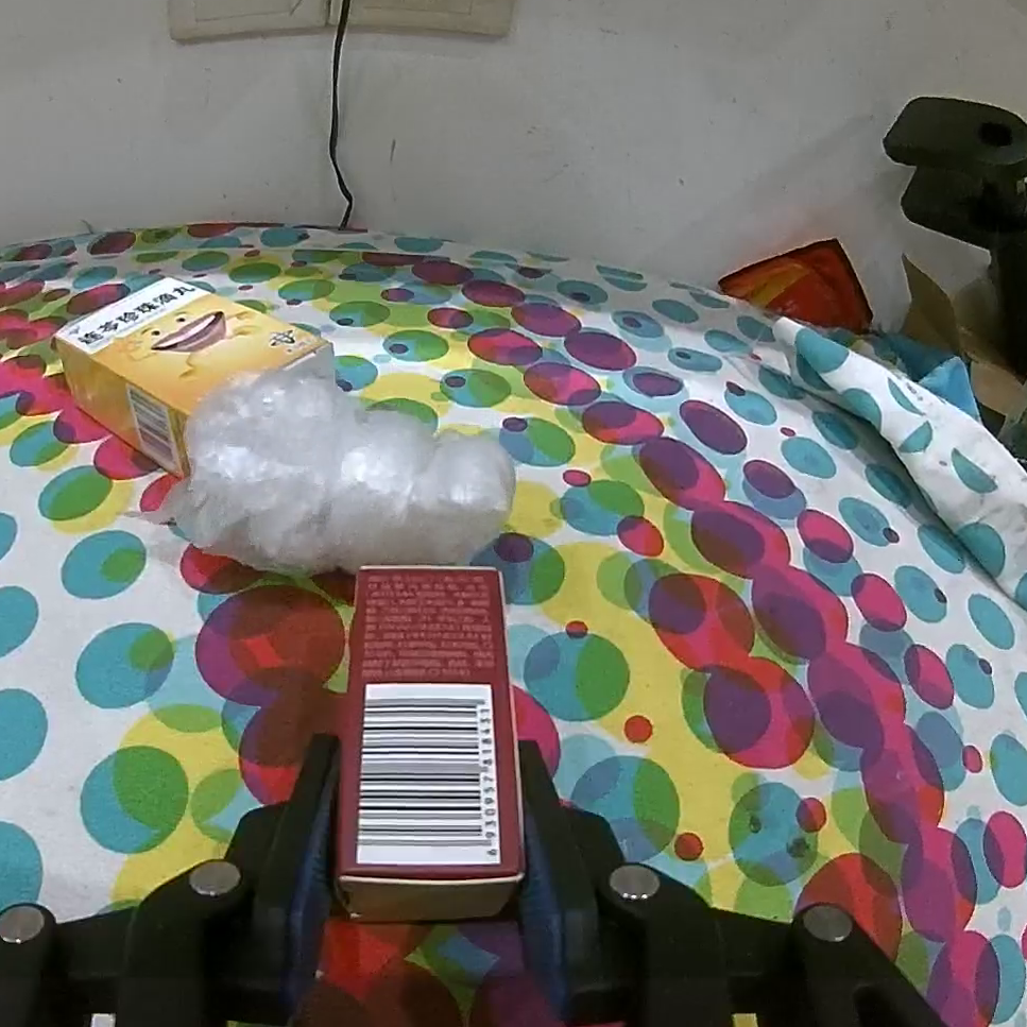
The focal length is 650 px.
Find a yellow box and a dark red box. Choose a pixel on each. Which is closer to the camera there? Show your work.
Yellow box: at (144, 358), depth ≈ 17.3 cm
Dark red box: at (428, 789), depth ≈ 9.8 cm
Comparison: 9.8 < 17.3
Closer to the camera: dark red box
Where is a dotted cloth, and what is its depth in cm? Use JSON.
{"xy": [805, 632], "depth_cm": 15.9}
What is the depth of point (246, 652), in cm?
14.7
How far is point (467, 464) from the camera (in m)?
0.139
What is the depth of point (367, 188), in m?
0.298
